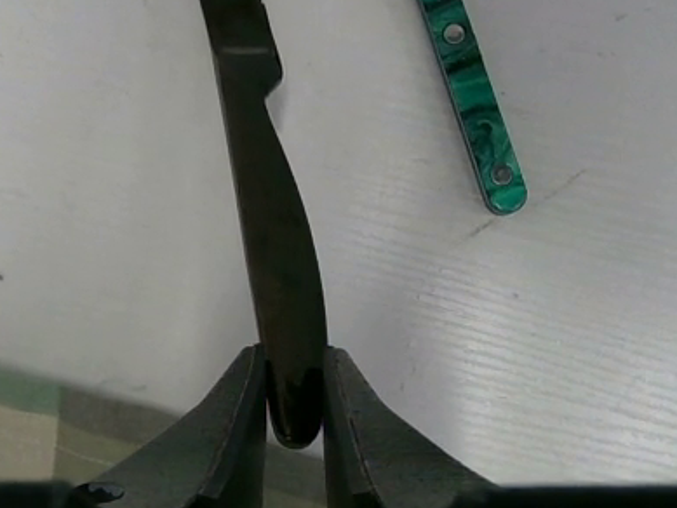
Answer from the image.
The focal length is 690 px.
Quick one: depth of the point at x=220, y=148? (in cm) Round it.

23

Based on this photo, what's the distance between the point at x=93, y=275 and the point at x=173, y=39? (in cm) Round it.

8

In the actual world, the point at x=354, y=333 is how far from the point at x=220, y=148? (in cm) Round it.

7

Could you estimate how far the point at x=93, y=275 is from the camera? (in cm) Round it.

22

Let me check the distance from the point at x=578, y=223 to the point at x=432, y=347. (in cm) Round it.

6

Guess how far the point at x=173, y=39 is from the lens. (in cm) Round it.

23

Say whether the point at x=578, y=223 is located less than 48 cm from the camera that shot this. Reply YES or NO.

YES

